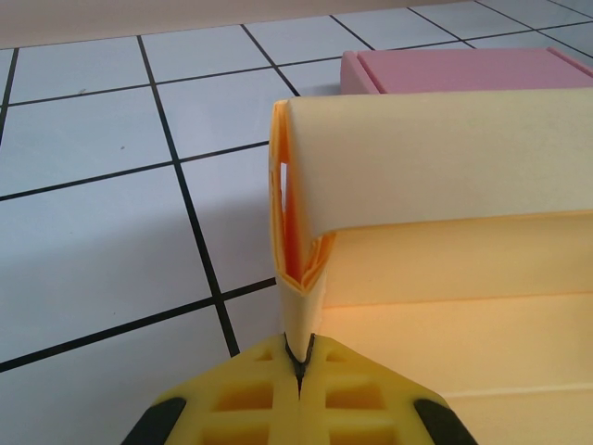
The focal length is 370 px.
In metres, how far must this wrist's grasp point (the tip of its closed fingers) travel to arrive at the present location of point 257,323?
0.062

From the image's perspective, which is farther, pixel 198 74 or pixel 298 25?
pixel 298 25

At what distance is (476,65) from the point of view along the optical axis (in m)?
0.230

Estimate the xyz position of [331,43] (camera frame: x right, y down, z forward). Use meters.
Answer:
(0.035, -0.172, 0.345)

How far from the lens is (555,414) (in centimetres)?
13.1

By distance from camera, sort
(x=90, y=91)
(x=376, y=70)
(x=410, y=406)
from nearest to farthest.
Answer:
(x=410, y=406) → (x=376, y=70) → (x=90, y=91)

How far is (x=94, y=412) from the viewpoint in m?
0.127

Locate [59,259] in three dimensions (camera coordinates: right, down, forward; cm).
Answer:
(-11.0, 1.6, 17.0)

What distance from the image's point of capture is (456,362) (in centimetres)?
14.2

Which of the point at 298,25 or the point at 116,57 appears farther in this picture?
the point at 298,25

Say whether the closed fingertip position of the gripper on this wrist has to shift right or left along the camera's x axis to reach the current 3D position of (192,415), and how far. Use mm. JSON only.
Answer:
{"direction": "left", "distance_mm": 18}

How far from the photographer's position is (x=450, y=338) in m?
0.149

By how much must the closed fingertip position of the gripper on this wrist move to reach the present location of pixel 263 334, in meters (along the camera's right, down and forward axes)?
(-0.014, 0.010, 0.056)

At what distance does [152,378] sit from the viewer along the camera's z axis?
0.445 ft

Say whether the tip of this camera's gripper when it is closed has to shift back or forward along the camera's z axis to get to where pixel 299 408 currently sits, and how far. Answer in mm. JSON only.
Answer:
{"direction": "back", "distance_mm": 33}

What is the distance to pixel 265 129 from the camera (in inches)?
9.66

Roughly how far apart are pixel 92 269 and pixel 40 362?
43 mm

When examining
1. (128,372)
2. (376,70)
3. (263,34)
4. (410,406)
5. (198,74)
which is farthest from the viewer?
(263,34)

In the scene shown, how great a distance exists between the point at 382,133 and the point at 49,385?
145 mm

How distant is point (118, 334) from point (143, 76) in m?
0.220

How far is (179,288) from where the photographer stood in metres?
0.162

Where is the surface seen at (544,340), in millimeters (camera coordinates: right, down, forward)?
(102, 48, 149)

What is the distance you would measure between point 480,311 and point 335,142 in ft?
0.408

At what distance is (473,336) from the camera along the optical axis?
0.149 meters

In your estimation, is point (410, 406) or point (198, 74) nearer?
point (410, 406)

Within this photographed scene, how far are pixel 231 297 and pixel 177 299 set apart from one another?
0.076 feet

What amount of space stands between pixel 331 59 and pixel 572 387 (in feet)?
0.938
